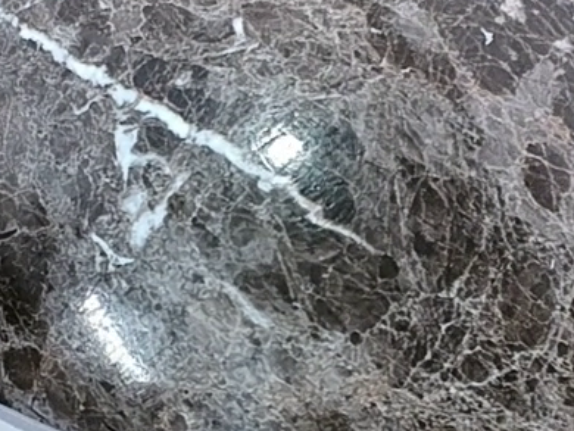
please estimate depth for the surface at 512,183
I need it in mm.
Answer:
roughly 133 mm
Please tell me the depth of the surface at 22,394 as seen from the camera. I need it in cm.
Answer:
roughly 14.6 cm
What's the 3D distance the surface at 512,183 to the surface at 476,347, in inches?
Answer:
roughly 1.8 in
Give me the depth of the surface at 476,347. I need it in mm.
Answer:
roughly 124 mm
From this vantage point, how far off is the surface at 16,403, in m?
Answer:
roughly 0.145 m
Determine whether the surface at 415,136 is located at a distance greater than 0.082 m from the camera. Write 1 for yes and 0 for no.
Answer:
1
